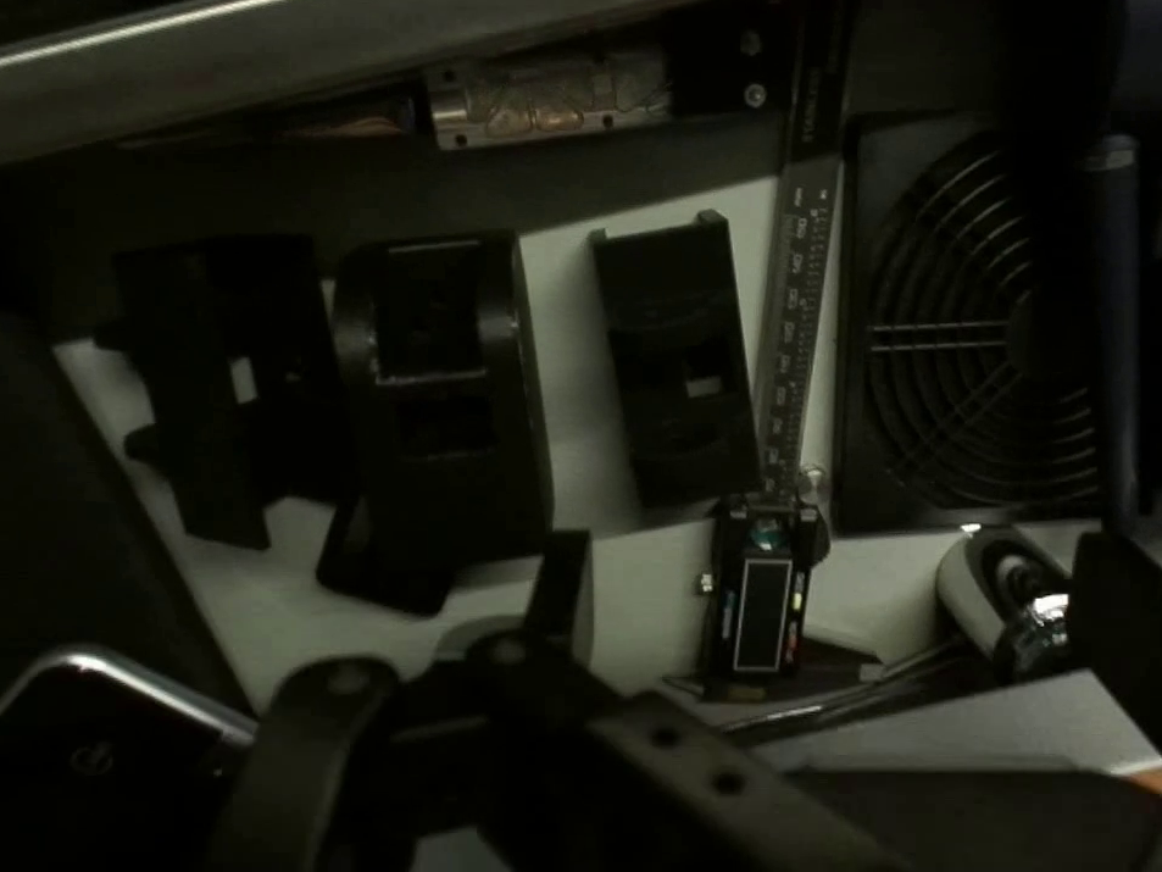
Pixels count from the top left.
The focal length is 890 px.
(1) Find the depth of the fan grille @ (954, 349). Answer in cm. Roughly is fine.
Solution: 27 centimeters.
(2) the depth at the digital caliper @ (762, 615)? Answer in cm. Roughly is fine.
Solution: 29 centimeters.
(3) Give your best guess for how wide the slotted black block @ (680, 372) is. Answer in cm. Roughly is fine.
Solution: 4 centimeters.
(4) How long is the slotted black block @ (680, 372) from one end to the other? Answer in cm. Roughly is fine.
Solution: 7 centimeters.
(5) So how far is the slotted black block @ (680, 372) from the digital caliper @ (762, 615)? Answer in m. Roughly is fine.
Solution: 0.09 meters.
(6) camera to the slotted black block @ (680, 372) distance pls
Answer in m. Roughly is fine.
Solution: 0.24 meters.
